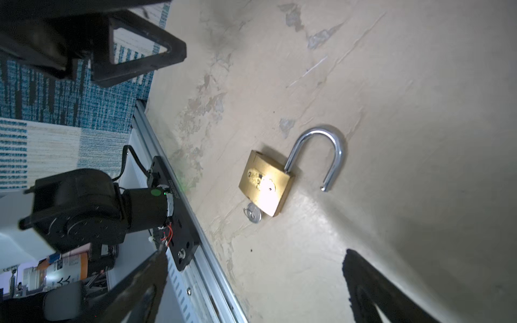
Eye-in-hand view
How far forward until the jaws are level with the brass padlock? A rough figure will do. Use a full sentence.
The approach-axis offset between the TCP and the brass padlock is 0.07m.

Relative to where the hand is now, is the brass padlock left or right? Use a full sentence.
The brass padlock lies to the gripper's right.

